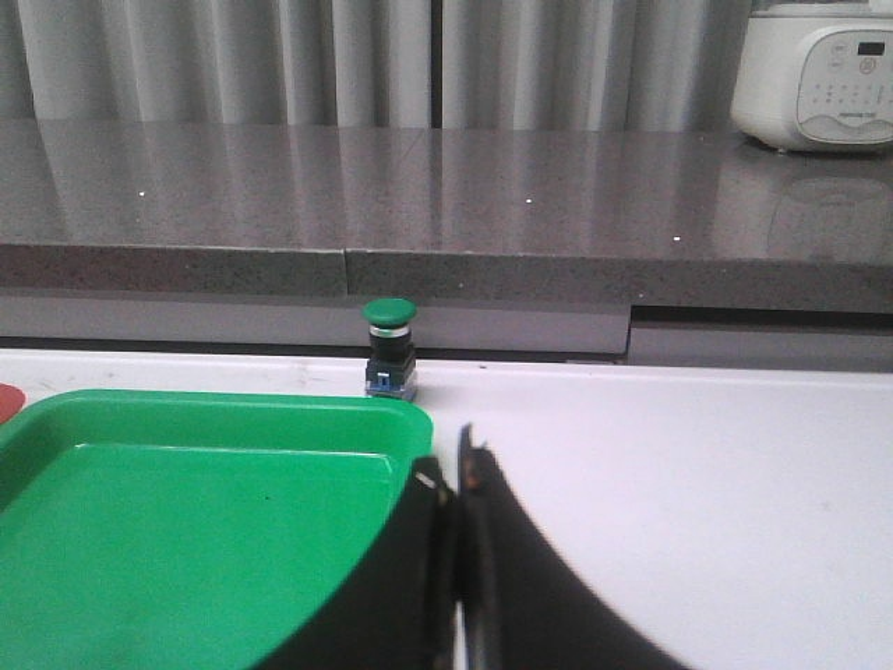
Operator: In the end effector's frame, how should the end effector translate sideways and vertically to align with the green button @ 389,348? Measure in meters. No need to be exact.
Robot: The gripper should go 0.04 m to the left and 0.12 m down.
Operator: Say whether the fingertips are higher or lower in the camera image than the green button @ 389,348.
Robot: In the camera image, the fingertips appear lower than the green button @ 389,348.
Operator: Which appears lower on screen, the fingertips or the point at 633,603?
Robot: In the camera image, the point at 633,603 appears lower than the fingertips.
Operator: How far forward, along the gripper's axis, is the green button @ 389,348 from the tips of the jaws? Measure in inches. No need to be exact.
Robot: Roughly 13 in ahead of the tips.
